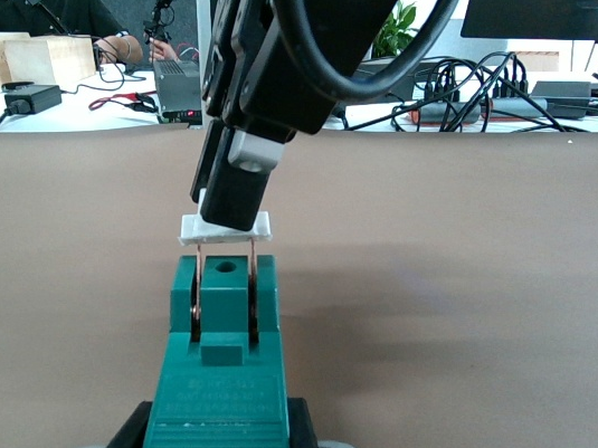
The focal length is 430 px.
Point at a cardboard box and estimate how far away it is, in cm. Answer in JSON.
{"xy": [53, 59], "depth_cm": 88.3}
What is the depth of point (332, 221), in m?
0.33
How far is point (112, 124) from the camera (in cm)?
60.5
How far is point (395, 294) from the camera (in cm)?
24.5
